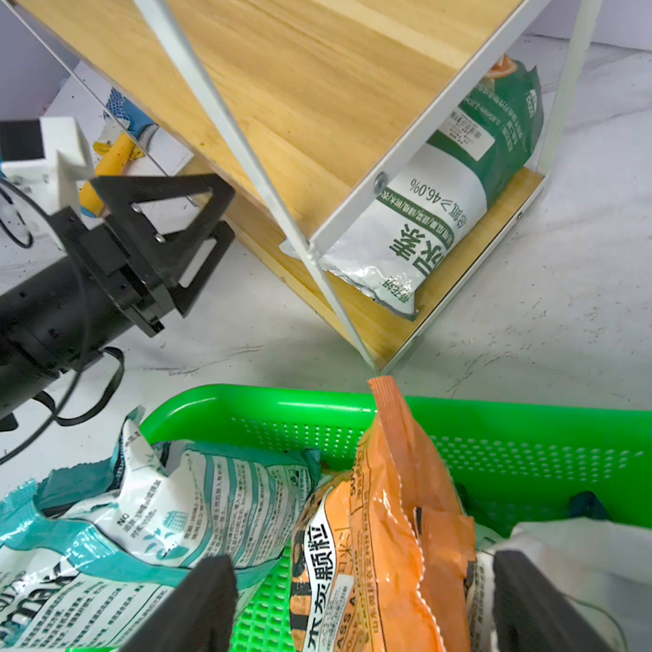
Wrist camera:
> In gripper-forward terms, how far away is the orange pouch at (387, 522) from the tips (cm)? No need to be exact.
roughly 6 cm
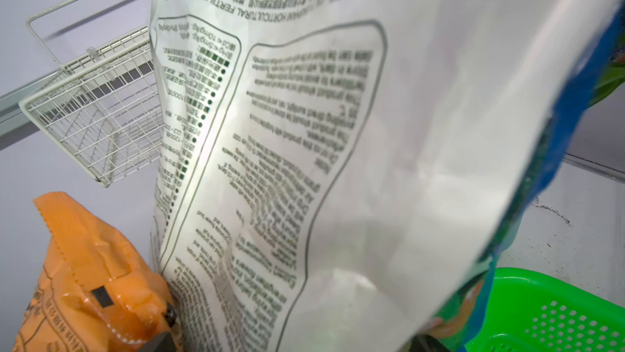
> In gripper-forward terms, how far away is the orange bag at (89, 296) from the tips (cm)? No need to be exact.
roughly 1 cm
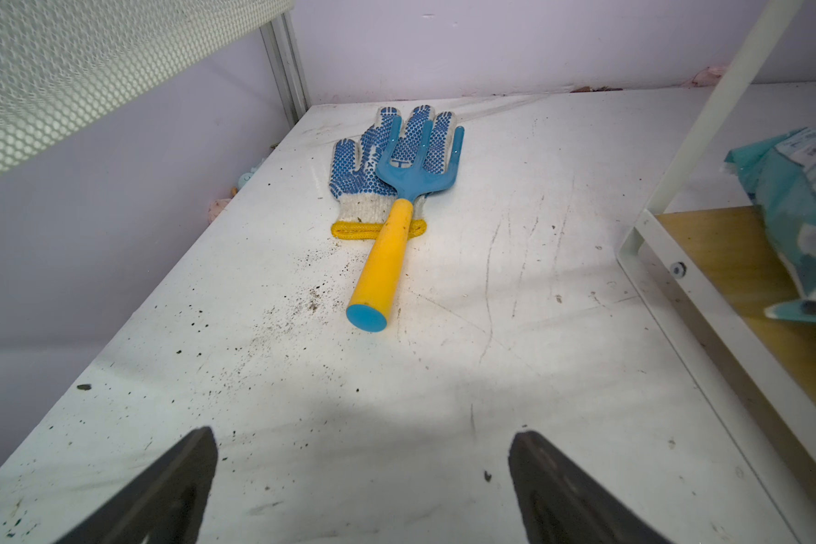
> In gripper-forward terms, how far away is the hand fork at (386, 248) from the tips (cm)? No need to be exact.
roughly 13 cm
